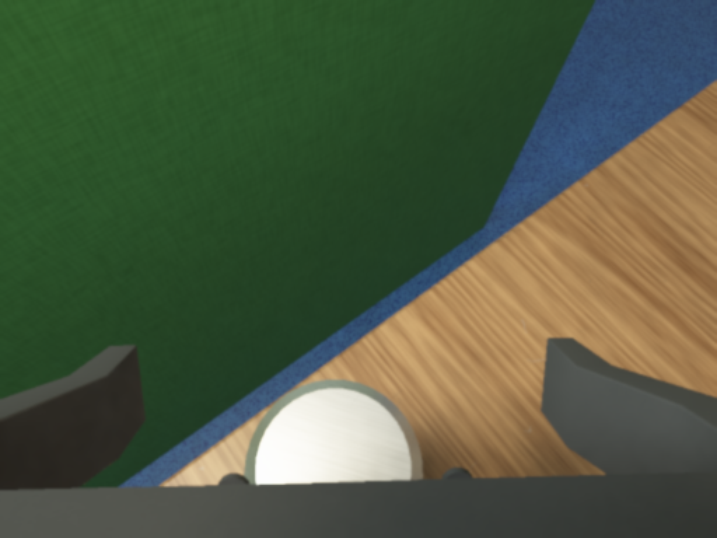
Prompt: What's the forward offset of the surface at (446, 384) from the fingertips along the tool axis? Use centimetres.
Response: 14.2

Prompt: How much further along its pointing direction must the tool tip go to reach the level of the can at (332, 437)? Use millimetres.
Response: 7

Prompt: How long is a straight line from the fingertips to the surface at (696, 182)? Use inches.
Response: 13.8

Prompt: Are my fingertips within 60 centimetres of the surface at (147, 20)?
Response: yes

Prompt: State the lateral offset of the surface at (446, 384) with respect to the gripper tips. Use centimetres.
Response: right: 5.9

